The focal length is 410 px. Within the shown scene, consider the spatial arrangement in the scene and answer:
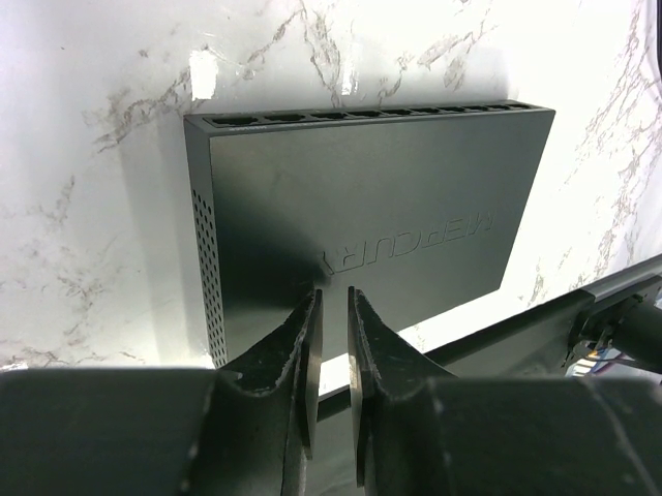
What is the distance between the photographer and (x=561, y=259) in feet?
1.061

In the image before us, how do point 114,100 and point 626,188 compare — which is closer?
point 114,100

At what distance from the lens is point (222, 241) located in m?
0.120

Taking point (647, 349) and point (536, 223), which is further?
point (647, 349)

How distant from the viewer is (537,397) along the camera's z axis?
1.31 inches

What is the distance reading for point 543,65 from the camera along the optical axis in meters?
0.205

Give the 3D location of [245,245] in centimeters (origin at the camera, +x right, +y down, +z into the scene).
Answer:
(-2.8, -0.1, 12.5)

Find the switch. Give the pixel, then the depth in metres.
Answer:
[361,207], 0.142 metres

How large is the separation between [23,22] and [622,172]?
37.1 centimetres

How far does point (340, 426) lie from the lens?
0.245 meters

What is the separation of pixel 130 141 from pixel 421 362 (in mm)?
101

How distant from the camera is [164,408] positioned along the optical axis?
3.4 centimetres

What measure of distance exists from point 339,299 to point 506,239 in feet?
0.327

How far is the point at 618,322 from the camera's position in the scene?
43.5cm

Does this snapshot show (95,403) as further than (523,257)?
No

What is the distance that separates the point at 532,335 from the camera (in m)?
0.352

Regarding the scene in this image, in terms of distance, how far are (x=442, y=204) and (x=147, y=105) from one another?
11.2cm

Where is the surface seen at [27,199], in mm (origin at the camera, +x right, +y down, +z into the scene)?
(-85, -14, 110)
